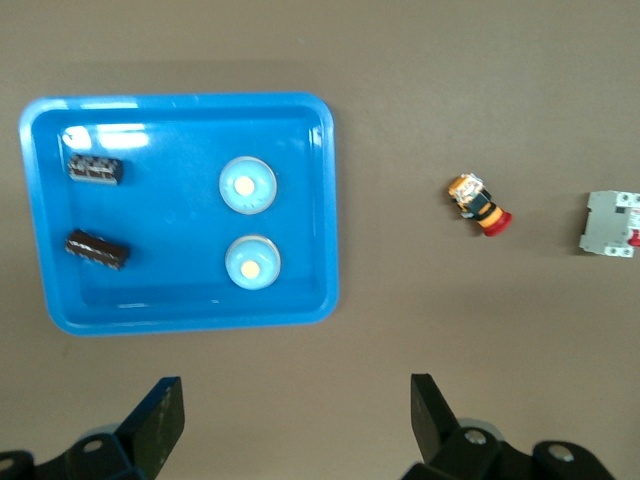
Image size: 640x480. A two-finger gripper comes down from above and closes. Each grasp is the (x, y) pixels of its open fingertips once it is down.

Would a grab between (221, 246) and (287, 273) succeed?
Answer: Yes

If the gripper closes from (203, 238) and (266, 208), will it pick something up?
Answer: No

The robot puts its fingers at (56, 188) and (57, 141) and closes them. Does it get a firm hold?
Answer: No

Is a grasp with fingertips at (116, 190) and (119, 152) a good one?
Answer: Yes

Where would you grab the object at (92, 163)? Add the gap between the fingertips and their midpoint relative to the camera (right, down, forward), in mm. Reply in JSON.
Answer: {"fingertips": [[96, 193], [98, 146]], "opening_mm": 52, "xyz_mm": [-252, -80, 430]}

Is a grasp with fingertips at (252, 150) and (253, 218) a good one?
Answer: Yes

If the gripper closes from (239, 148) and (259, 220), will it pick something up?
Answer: Yes

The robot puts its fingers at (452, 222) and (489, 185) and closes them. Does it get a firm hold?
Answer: Yes

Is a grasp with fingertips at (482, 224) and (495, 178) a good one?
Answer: No

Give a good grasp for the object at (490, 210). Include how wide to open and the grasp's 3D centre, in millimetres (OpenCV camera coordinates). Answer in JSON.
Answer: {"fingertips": [[454, 222], [490, 188]], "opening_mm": 60, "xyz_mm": [184, -44, 472]}

